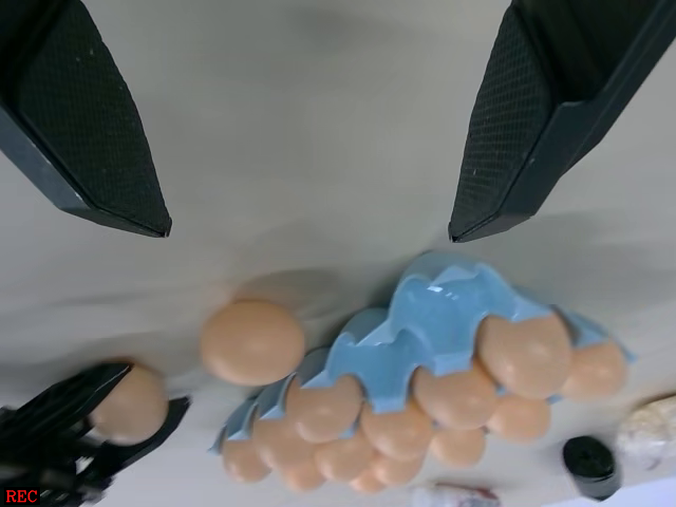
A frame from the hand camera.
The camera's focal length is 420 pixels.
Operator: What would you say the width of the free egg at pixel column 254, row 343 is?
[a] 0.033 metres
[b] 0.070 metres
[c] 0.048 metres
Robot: [c] 0.048 metres
